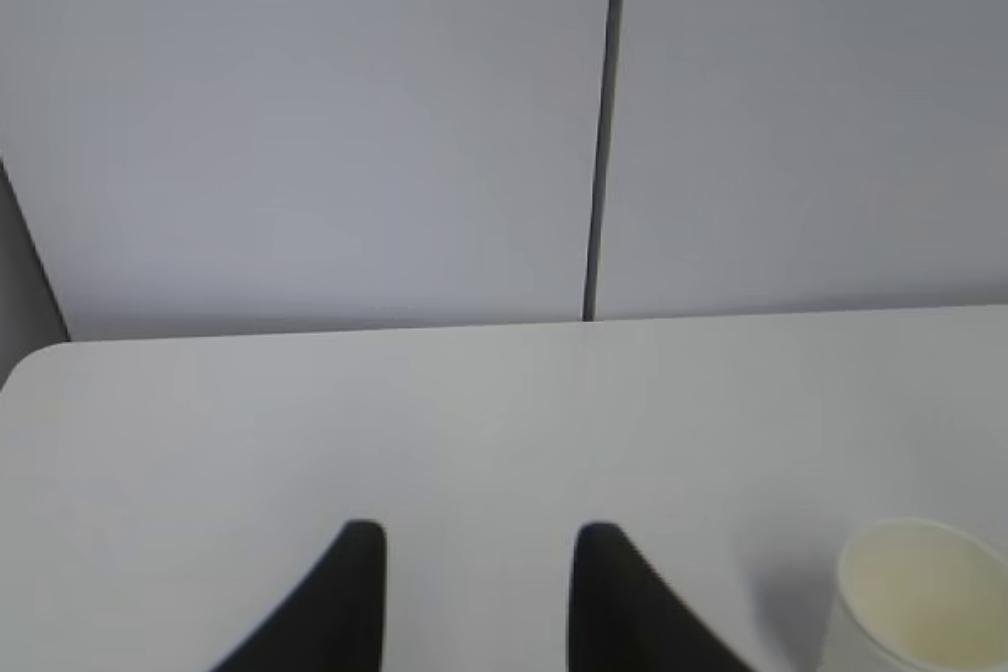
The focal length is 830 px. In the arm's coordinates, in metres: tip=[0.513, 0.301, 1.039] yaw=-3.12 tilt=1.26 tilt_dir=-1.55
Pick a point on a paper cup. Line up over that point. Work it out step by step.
Paper cup: at (916, 632)
Spot straight below the gripper: below the picture
Error right in the picture ≈ 0.185 m
Error up in the picture ≈ 0.130 m
Picture right, in the arm's axes = (cos(yaw), sin(yaw)) = (cos(-3.12), sin(-3.12)) = (-1.000, -0.022)
Picture up, in the arm's axes = (-sin(yaw), cos(yaw)) = (0.022, -1.000)
Move = error right · picture right + error up · picture up = 0.185 · (-1.000, -0.022) + 0.130 · (0.022, -1.000) = (-0.182, -0.134) m
New position = tip + move = (0.513, 0.301) + (-0.182, -0.134) = (0.331, 0.167) m
Distance to move = √((-0.182)² + (-0.134)²) = 0.226 m
Lined up before the move (within 0.02 m)? 0.226 ≥ 0.02, so no
